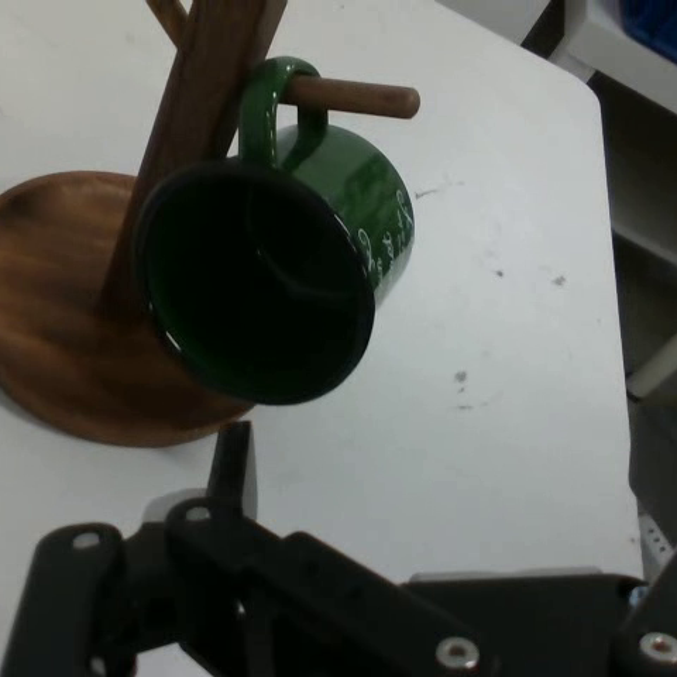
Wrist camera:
sensor-to-green mug distance: 36 cm.
the green mug width across: 11 cm.
